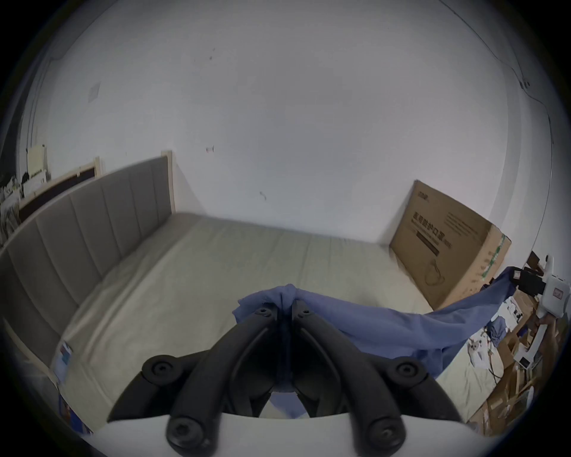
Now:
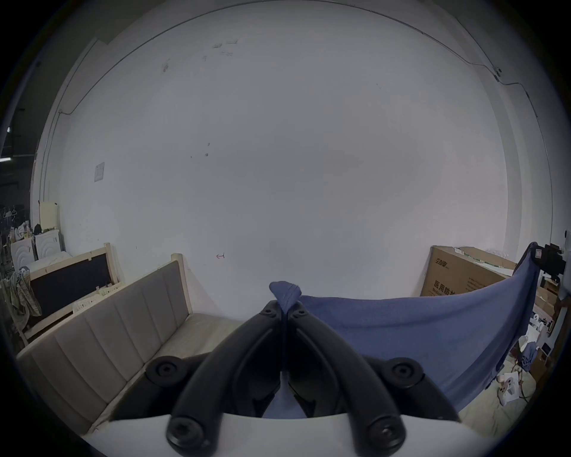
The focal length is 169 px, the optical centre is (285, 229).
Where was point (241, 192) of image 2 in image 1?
[239, 90]
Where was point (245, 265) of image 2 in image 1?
[232, 159]
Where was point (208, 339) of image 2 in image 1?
[188, 232]
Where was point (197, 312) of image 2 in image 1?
[179, 212]
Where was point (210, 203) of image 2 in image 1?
[207, 101]
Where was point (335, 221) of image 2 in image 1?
[325, 126]
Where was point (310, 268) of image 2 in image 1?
[295, 166]
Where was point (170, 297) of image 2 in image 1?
[156, 190]
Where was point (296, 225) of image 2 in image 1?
[287, 123]
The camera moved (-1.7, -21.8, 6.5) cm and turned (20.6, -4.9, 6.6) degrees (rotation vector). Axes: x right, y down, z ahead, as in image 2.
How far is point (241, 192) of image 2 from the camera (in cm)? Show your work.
In image 1: (239, 90)
Lens distortion: too large to triangulate
Depth by eye ≈ 80.9 cm
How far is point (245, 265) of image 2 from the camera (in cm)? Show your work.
In image 1: (232, 159)
Lens distortion: too large to triangulate
Depth by eye ≈ 86.6 cm
